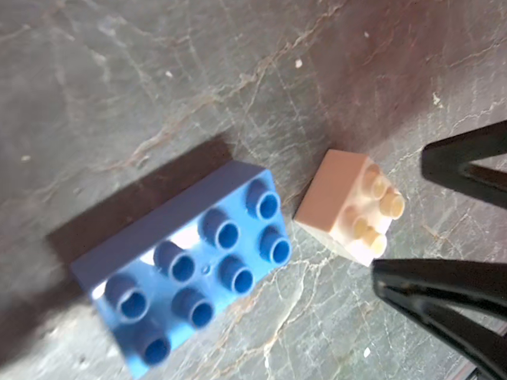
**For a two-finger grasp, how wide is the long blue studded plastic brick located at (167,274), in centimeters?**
3.5 cm.

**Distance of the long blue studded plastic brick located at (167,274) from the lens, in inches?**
4.2 in.

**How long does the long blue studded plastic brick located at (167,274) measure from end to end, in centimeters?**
6.1 cm.

